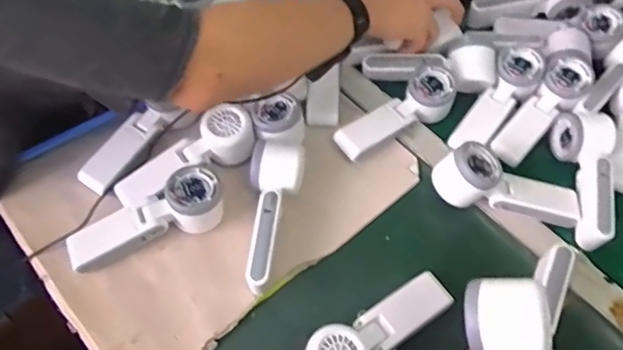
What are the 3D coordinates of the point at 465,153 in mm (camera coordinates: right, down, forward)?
(168, -23, 571)

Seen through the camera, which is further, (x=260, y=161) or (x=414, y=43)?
(x=414, y=43)

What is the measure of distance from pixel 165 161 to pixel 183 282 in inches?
5.64

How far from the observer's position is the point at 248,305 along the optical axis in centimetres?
53.6

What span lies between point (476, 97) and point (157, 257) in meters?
0.443

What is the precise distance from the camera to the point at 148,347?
0.520 meters

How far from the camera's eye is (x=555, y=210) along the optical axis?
1.922 ft

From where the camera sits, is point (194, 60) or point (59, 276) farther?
point (59, 276)

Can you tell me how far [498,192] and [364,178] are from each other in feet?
0.502

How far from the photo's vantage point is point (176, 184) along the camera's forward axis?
558 mm

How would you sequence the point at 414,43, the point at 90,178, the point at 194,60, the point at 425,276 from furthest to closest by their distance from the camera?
the point at 414,43, the point at 90,178, the point at 425,276, the point at 194,60

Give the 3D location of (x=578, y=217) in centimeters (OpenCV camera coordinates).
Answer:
(30.0, 4.8, 58.9)

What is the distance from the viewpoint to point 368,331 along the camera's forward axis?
0.494 meters

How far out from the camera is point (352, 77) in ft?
2.329

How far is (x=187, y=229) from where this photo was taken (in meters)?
0.574

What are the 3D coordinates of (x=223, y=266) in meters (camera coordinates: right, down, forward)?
(-0.094, 0.098, 0.557)

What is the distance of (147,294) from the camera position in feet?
1.789

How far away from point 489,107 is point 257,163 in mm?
304

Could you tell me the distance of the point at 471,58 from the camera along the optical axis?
681 mm

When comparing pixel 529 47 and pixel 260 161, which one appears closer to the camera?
pixel 260 161

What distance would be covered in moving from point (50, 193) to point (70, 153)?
0.053 meters

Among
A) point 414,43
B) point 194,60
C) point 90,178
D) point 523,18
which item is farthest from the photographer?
point 523,18

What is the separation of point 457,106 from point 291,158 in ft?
0.827
